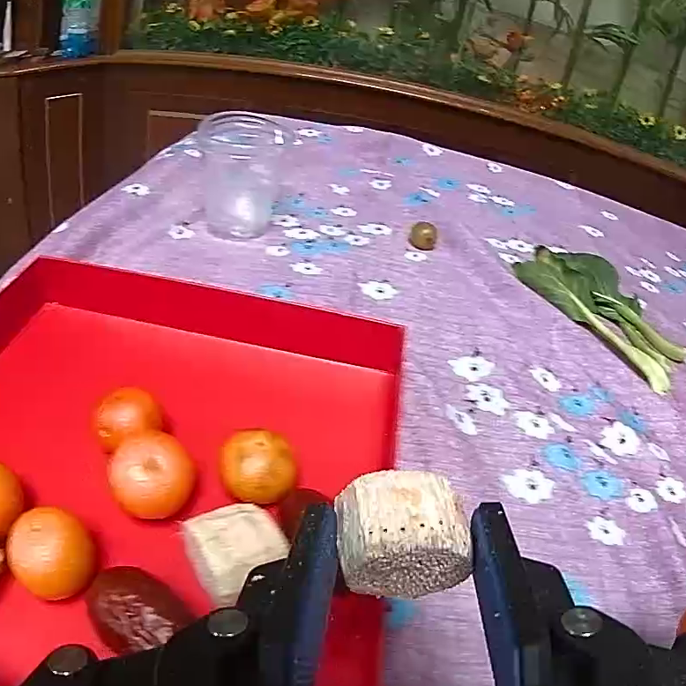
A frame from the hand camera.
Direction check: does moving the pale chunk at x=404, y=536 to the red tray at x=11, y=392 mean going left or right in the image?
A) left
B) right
A
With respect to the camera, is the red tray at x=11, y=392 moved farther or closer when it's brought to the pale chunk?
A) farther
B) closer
B
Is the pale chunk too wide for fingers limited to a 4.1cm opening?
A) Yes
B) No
B
